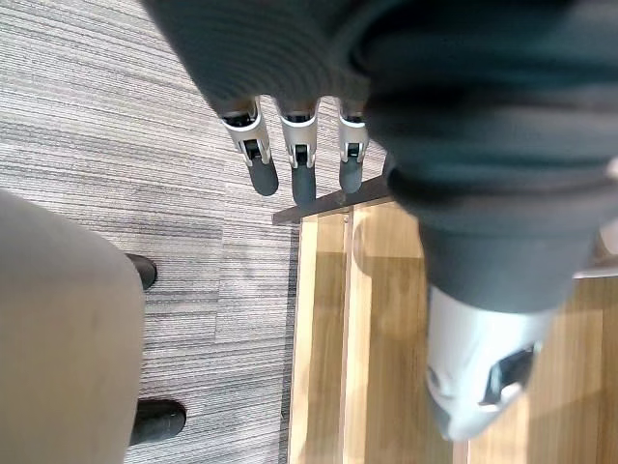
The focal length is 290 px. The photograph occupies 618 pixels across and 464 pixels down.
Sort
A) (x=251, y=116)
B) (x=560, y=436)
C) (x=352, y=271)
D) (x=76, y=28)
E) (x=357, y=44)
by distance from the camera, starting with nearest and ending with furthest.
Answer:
(x=357, y=44), (x=251, y=116), (x=560, y=436), (x=352, y=271), (x=76, y=28)

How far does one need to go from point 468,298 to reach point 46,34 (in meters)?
0.68

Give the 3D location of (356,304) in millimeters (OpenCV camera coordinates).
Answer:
(46, 76, 338)

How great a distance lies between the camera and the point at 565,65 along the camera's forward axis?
0.04m

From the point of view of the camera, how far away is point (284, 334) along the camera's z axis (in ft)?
1.99

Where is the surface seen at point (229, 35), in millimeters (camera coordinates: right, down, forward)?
(-18, -42, 61)

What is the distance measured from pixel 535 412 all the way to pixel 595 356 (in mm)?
95

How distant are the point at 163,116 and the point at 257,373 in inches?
20.10

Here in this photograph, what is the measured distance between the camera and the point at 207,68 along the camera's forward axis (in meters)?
0.07

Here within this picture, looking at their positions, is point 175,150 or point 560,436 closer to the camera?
point 560,436

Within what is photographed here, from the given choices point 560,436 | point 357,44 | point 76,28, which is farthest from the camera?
point 76,28

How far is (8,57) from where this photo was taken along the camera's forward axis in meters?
0.42

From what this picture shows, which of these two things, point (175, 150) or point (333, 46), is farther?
point (175, 150)

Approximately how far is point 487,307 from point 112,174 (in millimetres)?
574

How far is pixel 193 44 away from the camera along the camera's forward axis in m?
0.07

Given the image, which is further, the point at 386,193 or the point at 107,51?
the point at 107,51

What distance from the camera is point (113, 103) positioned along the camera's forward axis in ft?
1.59

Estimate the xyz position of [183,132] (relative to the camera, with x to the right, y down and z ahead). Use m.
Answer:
(-0.241, -0.192, 0.526)

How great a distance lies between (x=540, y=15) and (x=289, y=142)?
119mm

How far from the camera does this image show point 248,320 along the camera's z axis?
573 mm

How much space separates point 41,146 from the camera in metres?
0.44

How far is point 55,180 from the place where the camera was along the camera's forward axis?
0.45 m

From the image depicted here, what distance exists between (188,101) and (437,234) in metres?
0.59
